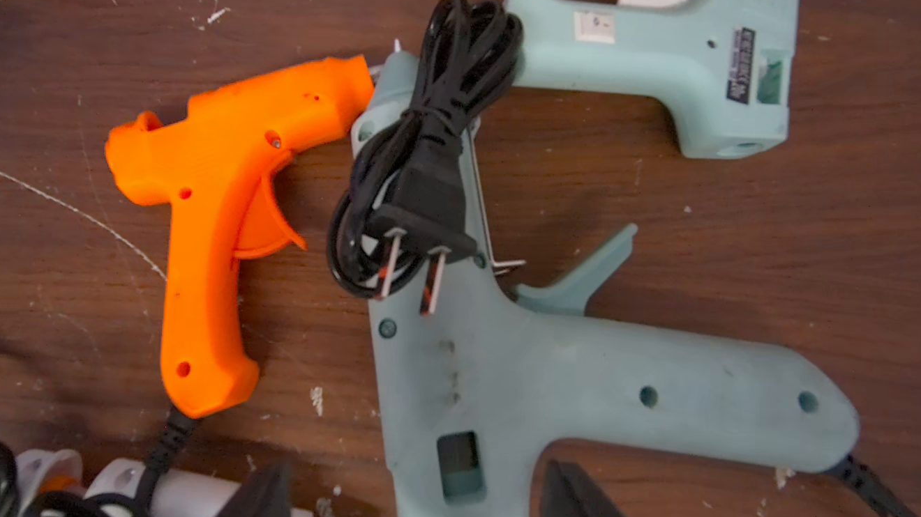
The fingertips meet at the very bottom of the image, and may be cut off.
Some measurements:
### How big is the gap between the gripper tips and the black label?
A. 18 centimeters B. 11 centimeters
A. 18 centimeters

### How big is the gap between the gripper tips and the pale blue glue gun?
A. 11 centimeters B. 17 centimeters
B. 17 centimeters

